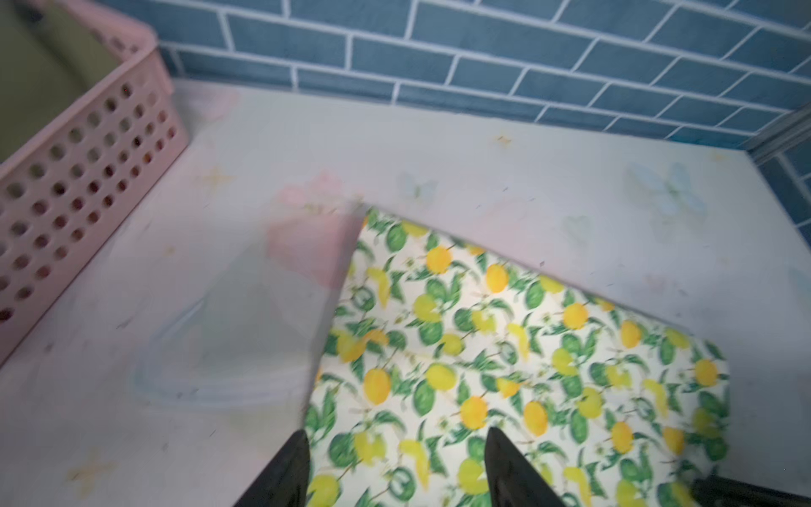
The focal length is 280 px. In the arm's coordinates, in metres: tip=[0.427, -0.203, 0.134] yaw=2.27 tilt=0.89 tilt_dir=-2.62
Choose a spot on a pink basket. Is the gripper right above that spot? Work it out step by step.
Pink basket: pixel (88, 175)
Where the gripper would land: (355, 419)
Offset right in the image: about -0.192 m
Offset up in the image: about 0.145 m
Image right, in the arm's axes = (cos(yaw), sin(yaw)) = (cos(2.27), sin(2.27)) = (-0.644, 0.765)
Image up, in the arm's axes = (-sin(yaw), cos(yaw)) = (-0.765, -0.644)
Move = offset right * image right + offset up * image up = -0.192 * (-0.644, 0.765) + 0.145 * (-0.765, -0.644) = (0.013, -0.240) m
Goal = tip + move = (0.427, -0.203) + (0.013, -0.240) = (0.440, -0.443) m
Length of the move = sqrt(0.013^2 + (-0.240)^2) = 0.240 m
Lined up (within 0.02 m)? 0.240 >= 0.02, so no
